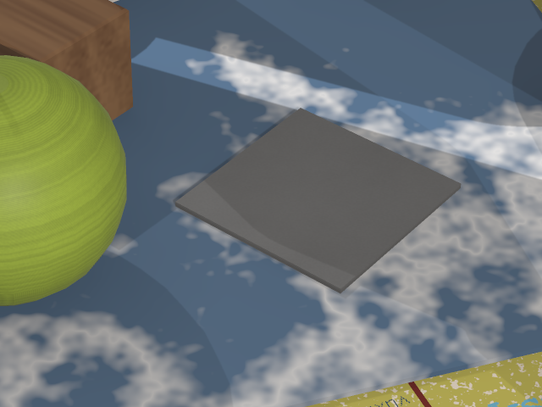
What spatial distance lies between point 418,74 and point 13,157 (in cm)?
20.0

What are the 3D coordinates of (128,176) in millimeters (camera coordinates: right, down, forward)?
(-49, -9, 608)

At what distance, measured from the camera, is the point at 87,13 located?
608 mm

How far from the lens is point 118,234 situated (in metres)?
0.585

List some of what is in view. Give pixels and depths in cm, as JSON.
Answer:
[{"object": "tile", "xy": [318, 198], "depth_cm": 59.7}]

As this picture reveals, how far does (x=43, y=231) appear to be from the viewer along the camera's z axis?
51.6 centimetres

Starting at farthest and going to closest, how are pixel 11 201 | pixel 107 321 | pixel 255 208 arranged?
1. pixel 255 208
2. pixel 107 321
3. pixel 11 201

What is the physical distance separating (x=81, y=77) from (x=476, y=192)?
0.141 meters

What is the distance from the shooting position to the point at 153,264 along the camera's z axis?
1.880 ft

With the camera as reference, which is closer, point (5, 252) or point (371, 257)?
point (5, 252)

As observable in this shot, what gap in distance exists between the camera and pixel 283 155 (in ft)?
2.019

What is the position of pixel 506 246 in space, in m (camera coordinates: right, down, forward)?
(0.078, 0.014, 0.583)

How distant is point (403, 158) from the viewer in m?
0.615

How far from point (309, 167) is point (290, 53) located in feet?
0.238

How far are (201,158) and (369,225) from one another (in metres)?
0.069

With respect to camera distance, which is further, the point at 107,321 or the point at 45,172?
the point at 107,321

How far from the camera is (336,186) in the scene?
23.73 inches

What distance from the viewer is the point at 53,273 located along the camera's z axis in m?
0.528
